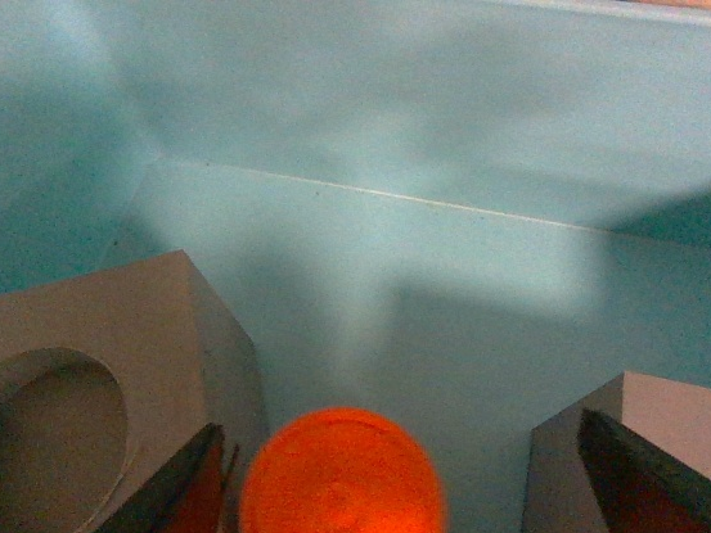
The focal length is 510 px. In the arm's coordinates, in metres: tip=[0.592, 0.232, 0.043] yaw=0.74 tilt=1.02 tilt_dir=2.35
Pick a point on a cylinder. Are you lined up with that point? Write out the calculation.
Cylinder: at (341, 505)
Spot straight below the gripper: (378, 449)
Error right in the picture ≈ -0.009 m
Error up in the picture ≈ -0.012 m
Picture right, in the arm's axes = (cos(yaw), sin(yaw)) = (cos(0.74), sin(0.74)) = (0.738, 0.674)
Picture up, in the arm's axes = (-sin(yaw), cos(yaw)) = (-0.674, 0.738)
Move = error right * picture right + error up * picture up = -0.009 * (0.738, 0.674) + (-0.012) * (-0.674, 0.738) = (0.001, -0.015) m
Target = tip + move = (0.592, 0.232) + (0.001, -0.015) = (0.593, 0.217) m
Length of the move = sqrt(0.001^2 + (-0.015)^2) = 0.015 m
Lined up (within 0.02 m)? 0.015 < 0.02, so yes
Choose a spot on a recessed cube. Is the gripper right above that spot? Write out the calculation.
Recessed cube: at (57, 411)
Spot straight below the gripper: (378, 449)
Error right in the picture ≈ -0.086 m
Error up in the picture ≈ 0.014 m
Picture right, in the arm's axes = (cos(yaw), sin(yaw)) = (cos(0.74), sin(0.74)) = (0.738, 0.674)
Picture up, in the arm's axes = (-sin(yaw), cos(yaw)) = (-0.674, 0.738)
Move = error right * picture right + error up * picture up = -0.086 * (0.738, 0.674) + 0.014 * (-0.674, 0.738) = (-0.073, -0.048) m
Target = tip + move = (0.592, 0.232) + (-0.073, -0.048) = (0.519, 0.184) m
Length of the move = sqrt((-0.073)^2 + (-0.048)^2) = 0.087 m
Lined up (within 0.02 m)? 0.087 >= 0.02, so no
